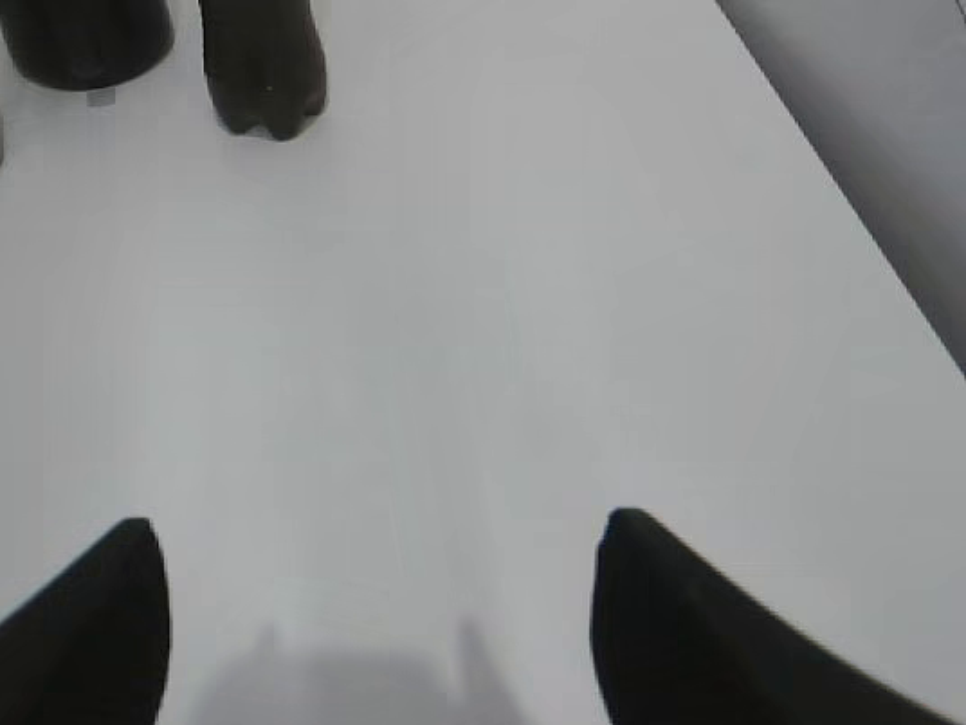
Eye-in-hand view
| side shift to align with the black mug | 0.150 m to the left |
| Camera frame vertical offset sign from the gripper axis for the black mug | Up |
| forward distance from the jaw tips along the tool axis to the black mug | 0.379 m |
